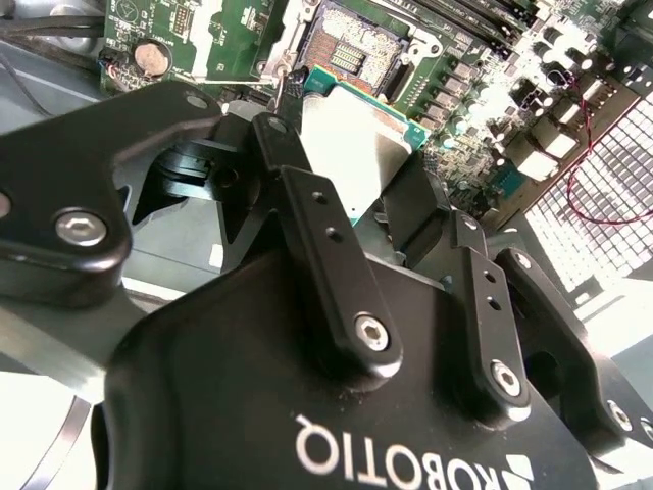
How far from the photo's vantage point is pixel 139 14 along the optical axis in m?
0.221

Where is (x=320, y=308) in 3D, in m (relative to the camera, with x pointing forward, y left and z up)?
(0.060, 0.001, -0.010)

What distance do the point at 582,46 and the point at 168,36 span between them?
0.803 ft

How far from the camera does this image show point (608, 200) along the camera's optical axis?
0.246 metres

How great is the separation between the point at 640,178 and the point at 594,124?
46 mm

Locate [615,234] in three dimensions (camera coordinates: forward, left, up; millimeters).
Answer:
(238, -172, 6)

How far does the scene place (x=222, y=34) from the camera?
0.753ft

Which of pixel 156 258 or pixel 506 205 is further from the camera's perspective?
pixel 506 205

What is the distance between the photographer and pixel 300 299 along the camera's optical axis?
66mm

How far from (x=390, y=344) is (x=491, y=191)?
0.283 metres

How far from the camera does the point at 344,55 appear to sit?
0.240m

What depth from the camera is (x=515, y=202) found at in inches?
11.74

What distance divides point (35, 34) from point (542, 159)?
320 millimetres

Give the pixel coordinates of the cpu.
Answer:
(353, 144)

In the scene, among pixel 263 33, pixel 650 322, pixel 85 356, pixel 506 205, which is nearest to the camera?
pixel 85 356

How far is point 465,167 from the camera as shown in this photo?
0.299m

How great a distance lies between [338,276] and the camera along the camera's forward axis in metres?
0.065

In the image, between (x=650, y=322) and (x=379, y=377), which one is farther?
(x=650, y=322)
